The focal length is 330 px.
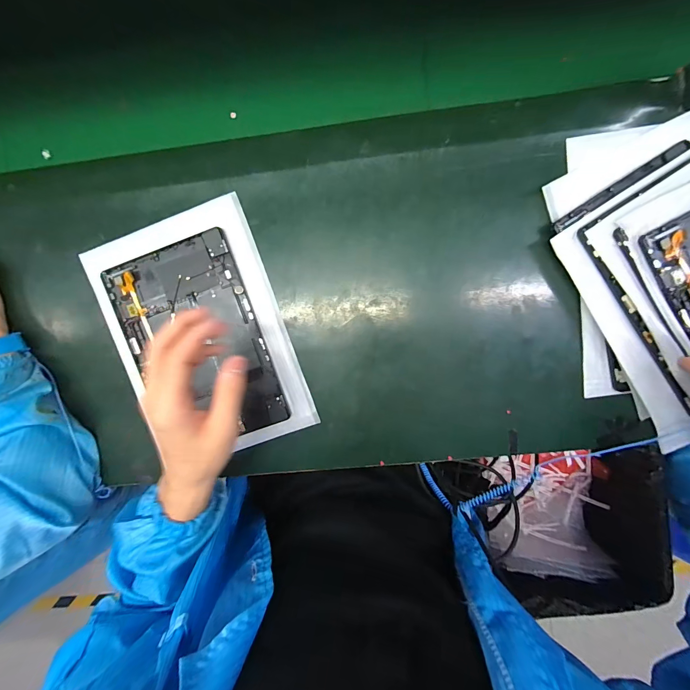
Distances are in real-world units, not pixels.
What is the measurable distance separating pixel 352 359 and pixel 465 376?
0.131 metres

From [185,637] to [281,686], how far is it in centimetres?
7.3

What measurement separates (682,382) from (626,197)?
204 millimetres

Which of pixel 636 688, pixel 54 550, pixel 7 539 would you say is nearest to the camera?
pixel 636 688

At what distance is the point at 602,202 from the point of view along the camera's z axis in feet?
1.129

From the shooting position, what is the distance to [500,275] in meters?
0.369

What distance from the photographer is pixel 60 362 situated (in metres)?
0.398

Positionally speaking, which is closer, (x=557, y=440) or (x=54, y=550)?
(x=557, y=440)

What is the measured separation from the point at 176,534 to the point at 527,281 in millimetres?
431

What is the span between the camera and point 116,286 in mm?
385

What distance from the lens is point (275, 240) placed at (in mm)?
378

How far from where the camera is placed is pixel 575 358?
37.3 centimetres

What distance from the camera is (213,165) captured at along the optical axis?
0.363m

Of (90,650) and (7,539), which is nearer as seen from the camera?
(90,650)

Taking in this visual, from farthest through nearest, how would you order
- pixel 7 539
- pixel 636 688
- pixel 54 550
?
pixel 54 550
pixel 7 539
pixel 636 688

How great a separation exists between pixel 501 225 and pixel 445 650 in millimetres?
379

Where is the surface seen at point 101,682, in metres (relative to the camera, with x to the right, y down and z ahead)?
(-0.162, 0.225, 0.220)

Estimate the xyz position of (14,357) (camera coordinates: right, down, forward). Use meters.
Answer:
(-0.375, 0.015, 0.374)

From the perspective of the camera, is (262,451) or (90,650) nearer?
(90,650)

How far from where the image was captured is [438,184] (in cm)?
36.2

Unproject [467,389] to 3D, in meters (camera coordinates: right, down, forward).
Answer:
(0.142, 0.051, 0.382)

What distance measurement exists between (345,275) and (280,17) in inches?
17.68

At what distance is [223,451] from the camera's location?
0.920 feet
